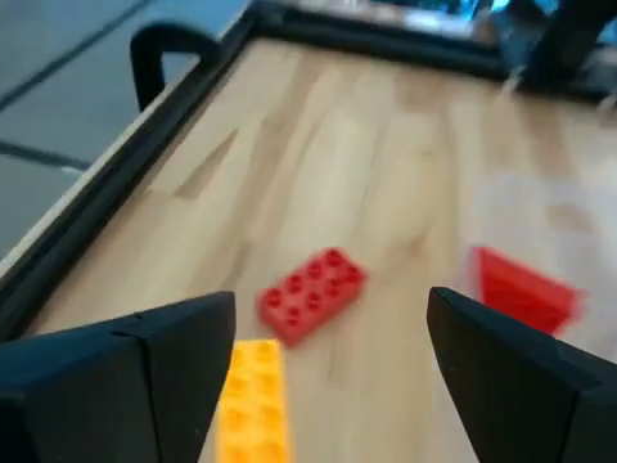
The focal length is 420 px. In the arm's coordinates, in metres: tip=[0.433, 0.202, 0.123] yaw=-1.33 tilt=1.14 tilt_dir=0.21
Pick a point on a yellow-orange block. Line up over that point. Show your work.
Yellow-orange block: pixel (252, 430)
Going straight down, the gripper lands at: (297, 462)
Offset right in the image ≈ -0.022 m
Offset up in the image ≈ 0.006 m
Image right, in the arm's axes = (cos(yaw), sin(yaw)) = (cos(-1.33), sin(-1.33)) = (0.238, -0.971)
Image up, in the arm's axes = (-sin(yaw), cos(yaw)) = (0.971, 0.238)
Move = offset right × image right + offset up × image up = -0.022 × (0.238, -0.971) + 0.006 × (0.971, 0.238) = (0.001, 0.023) m
Goal = tip + move = (0.433, 0.202) + (0.001, 0.023) = (0.434, 0.225) m
Distance to move = √(0.001² + 0.023²) = 0.023 m
Lined up already (within 0.02 m)? 0.023 ≥ 0.02, so no
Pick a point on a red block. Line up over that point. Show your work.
Red block: pixel (311, 295)
Going straight down, the gripper lands at: (297, 462)
Offset right in the image ≈ 0.006 m
Offset up in the image ≈ 0.083 m
Image right, in the arm's axes = (cos(yaw), sin(yaw)) = (cos(-1.33), sin(-1.33)) = (0.238, -0.971)
Image up, in the arm's axes = (-sin(yaw), cos(yaw)) = (0.971, 0.238)
Move = offset right × image right + offset up × image up = 0.006 × (0.238, -0.971) + 0.083 × (0.971, 0.238) = (0.082, 0.014) m
Goal = tip + move = (0.433, 0.202) + (0.082, 0.014) = (0.515, 0.216) m
Distance to move = √(0.082² + 0.014²) = 0.083 m
Lined up already (within 0.02 m)? 0.083 ≥ 0.02, so no
